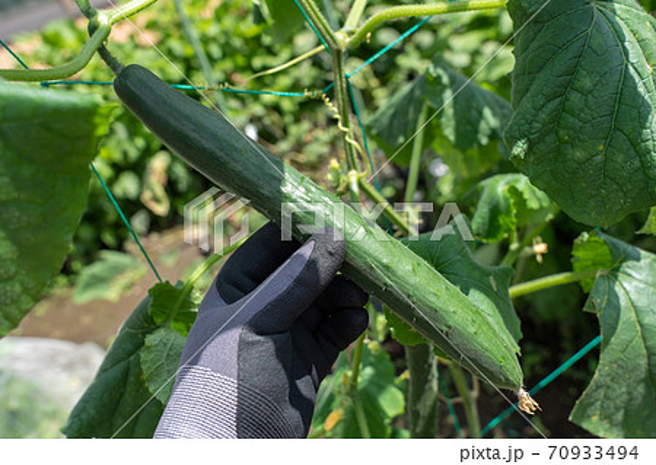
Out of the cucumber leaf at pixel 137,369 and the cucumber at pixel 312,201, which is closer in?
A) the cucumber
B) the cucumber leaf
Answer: A
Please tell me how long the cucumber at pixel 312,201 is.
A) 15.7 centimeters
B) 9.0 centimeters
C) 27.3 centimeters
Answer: C
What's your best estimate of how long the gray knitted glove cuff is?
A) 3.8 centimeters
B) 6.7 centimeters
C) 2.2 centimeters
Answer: B
